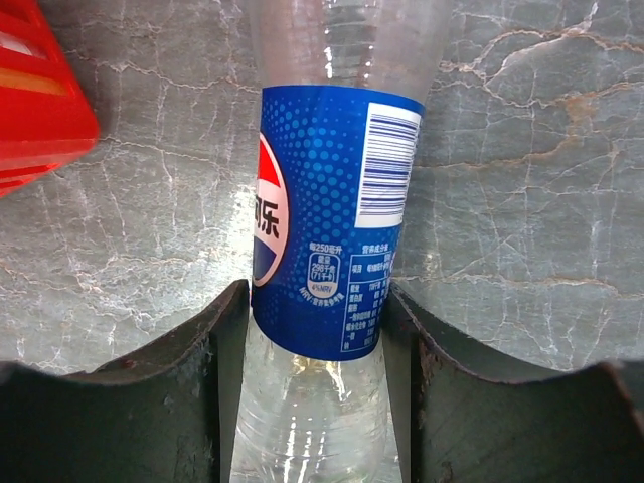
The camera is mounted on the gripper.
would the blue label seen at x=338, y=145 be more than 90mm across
No

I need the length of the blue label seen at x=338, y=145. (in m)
0.080m

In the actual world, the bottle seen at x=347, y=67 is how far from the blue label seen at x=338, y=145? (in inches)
0.9in

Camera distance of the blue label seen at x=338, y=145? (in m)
0.109m

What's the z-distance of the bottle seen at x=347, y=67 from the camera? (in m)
0.112m

